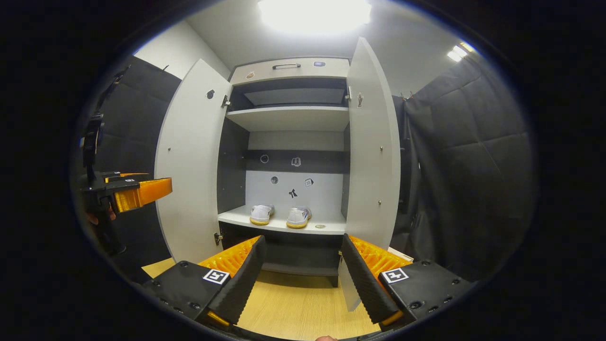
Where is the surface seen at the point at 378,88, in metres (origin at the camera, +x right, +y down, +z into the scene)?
(0.137, -0.173, 0.217)

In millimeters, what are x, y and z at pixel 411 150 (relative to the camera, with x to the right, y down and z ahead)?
(821, -183, 931)

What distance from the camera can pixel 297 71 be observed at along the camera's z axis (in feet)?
1.54

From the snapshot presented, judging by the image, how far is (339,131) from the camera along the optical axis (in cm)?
71.8

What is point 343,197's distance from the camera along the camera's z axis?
0.65 meters

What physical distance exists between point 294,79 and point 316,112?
186 millimetres

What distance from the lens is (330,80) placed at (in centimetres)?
48.7

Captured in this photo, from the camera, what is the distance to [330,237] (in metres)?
0.68

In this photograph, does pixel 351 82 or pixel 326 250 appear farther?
pixel 326 250

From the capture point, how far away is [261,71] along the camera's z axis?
48.3 centimetres

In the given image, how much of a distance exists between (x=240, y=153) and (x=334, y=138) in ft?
1.51

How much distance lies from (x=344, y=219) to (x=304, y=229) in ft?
0.62

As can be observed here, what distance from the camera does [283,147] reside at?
734 millimetres

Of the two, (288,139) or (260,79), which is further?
(288,139)

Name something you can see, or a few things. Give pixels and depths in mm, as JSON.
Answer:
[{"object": "shoes", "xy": [297, 217], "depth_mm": 447}]

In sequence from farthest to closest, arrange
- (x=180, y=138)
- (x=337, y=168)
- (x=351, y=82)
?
(x=337, y=168) → (x=351, y=82) → (x=180, y=138)

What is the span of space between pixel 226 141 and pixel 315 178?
1.442 feet

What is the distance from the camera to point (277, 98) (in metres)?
0.66
